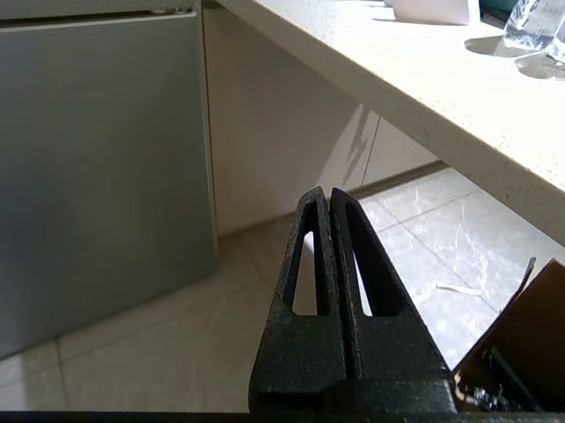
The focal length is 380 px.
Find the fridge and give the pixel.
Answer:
[59,152]

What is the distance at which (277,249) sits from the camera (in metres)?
1.32

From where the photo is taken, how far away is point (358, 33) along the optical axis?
53.4 centimetres

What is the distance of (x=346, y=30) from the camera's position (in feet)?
1.78

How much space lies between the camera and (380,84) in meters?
0.41

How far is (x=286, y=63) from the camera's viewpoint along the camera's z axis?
1.00 meters

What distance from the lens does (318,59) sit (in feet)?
1.62

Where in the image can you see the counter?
[447, 118]
